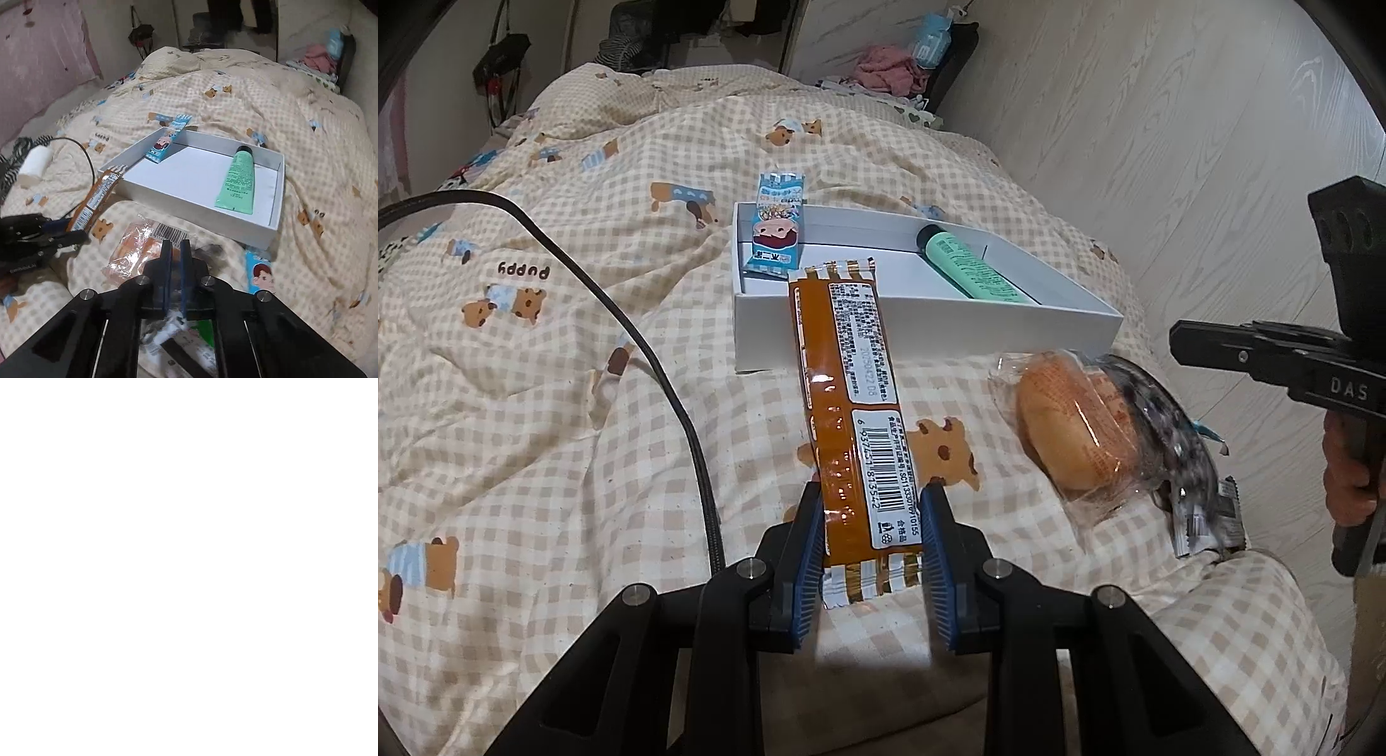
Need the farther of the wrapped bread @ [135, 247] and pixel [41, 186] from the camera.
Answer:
pixel [41, 186]
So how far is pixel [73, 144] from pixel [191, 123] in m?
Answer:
0.370 m
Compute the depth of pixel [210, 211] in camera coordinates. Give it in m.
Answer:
0.192 m
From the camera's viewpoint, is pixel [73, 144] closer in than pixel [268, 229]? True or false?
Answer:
false
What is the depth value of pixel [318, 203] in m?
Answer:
0.250 m
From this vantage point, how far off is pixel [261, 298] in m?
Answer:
0.061 m
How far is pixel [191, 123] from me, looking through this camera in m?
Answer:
0.414 m
